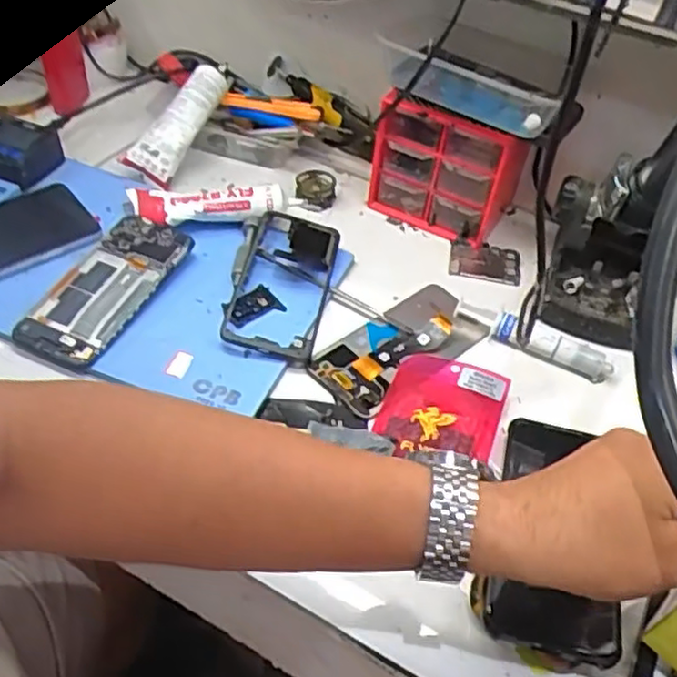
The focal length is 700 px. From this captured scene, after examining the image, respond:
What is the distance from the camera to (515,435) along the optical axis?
51.2cm

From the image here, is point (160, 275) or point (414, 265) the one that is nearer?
point (160, 275)

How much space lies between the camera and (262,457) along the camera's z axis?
335 millimetres

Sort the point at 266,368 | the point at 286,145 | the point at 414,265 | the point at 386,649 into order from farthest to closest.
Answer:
the point at 286,145 > the point at 414,265 > the point at 266,368 > the point at 386,649

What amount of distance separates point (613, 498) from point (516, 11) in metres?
0.370

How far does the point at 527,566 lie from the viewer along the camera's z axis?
1.043 feet

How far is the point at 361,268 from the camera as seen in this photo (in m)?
0.645

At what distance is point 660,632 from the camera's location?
386 millimetres

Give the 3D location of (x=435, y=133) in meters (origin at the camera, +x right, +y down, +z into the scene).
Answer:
(0.087, -0.185, 0.632)

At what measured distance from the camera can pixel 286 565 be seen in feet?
1.171

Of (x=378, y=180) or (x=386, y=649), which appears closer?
(x=386, y=649)

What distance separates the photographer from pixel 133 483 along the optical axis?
0.331 m

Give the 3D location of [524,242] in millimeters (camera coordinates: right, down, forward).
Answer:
(185, -95, 697)

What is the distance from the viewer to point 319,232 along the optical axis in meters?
0.629

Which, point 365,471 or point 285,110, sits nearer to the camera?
point 365,471

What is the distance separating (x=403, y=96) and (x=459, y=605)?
403 mm

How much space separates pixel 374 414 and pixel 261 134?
0.370 meters

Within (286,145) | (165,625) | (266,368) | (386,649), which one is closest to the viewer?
(386,649)

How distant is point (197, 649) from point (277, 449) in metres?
0.847

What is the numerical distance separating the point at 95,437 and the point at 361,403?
22.9 centimetres

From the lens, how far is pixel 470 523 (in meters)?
0.320

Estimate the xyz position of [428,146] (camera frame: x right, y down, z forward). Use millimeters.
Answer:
(80, -172, 629)

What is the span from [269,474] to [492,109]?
0.376 metres
